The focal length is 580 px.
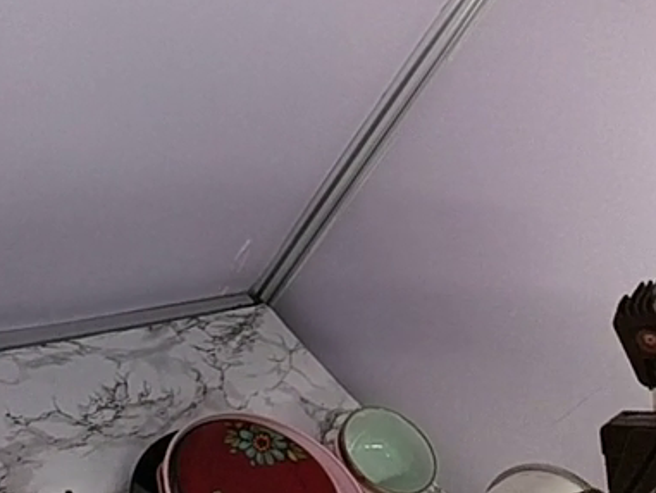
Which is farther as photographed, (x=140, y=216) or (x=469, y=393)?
(x=469, y=393)

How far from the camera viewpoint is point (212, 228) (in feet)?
2.329

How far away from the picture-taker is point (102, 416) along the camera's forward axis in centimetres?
52.4

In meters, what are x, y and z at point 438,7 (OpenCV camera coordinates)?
(0.148, -0.318, 0.724)

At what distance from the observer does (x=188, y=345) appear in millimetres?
691

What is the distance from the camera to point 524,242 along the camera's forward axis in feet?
2.353

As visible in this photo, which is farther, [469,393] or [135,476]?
[469,393]

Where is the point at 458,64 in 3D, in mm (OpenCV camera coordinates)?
(179, -246, 751)

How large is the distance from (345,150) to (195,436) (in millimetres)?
463

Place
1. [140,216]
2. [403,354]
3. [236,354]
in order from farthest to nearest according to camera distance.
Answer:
[403,354]
[236,354]
[140,216]

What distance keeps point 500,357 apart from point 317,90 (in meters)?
0.414

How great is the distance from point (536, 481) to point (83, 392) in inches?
17.75

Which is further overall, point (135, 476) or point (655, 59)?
point (655, 59)

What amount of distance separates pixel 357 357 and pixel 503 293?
241 mm

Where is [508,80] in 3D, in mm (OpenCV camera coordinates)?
(238, -217, 717)

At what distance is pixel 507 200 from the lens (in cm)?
72.8

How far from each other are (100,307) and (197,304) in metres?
0.154

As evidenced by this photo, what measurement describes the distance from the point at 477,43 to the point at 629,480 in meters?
0.626

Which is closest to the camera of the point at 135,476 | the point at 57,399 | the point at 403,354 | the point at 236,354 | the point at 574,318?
the point at 135,476

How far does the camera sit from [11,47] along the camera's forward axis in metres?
0.358

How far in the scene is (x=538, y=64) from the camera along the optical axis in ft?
2.283

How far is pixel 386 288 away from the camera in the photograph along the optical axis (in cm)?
82.1

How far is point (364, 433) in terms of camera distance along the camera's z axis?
641 mm
